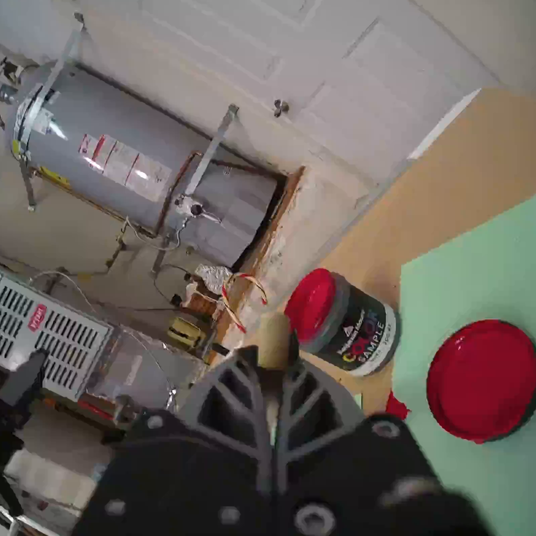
Question: If the red lid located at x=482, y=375 were moved slightly leftward in the frame, would it get farther from the paint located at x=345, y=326 in the image?
Answer: No.

Question: Would a person facing the camera need to reach to their left to get the red lid?
Answer: Yes.

